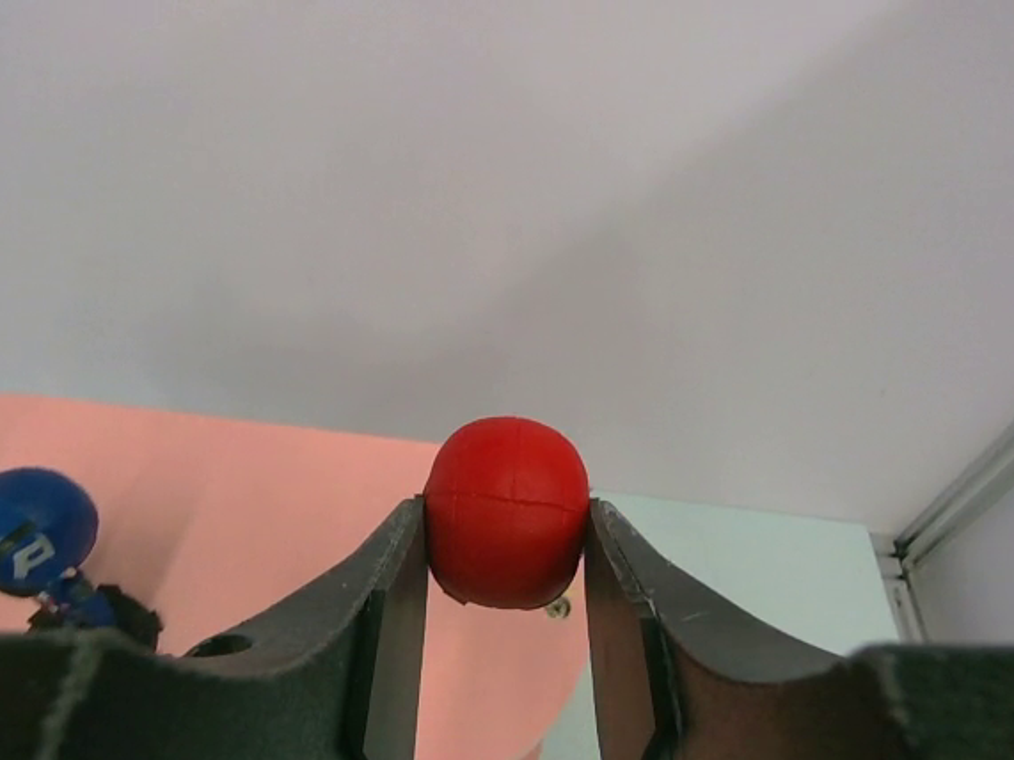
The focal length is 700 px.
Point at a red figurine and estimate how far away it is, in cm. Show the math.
Location: (507, 489)
Edge pixels: (507, 418), (507, 608)
Size in pixels = 608 - 418 = 190 px
True size ~ 3.9 cm
Distance from the camera = focal length * true size / size in pixels = 700 * 3.9 / 190 = 14.4 cm
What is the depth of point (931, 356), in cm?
62.6
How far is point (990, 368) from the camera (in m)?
0.632
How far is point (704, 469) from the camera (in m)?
0.780
